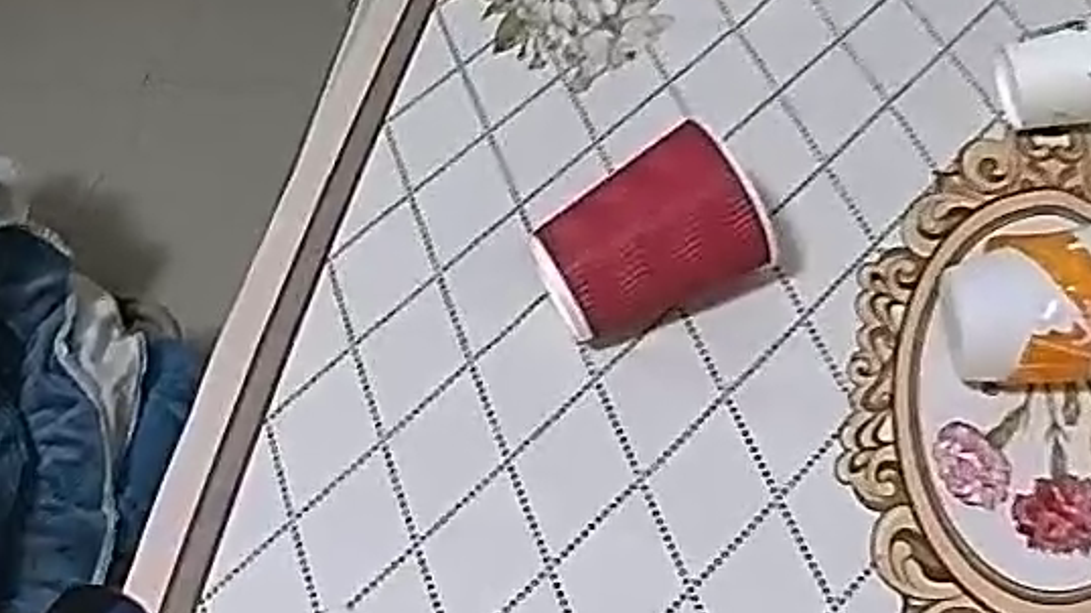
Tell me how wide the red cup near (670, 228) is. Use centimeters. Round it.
8 cm.

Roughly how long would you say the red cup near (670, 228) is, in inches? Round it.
4 in.

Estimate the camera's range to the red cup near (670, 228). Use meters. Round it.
0.63 m.

